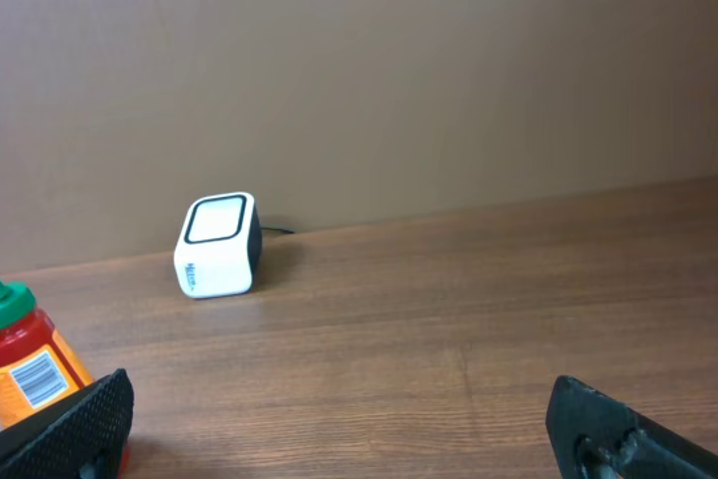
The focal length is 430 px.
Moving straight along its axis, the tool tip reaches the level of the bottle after 5 centimetres.
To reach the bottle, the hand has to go left.
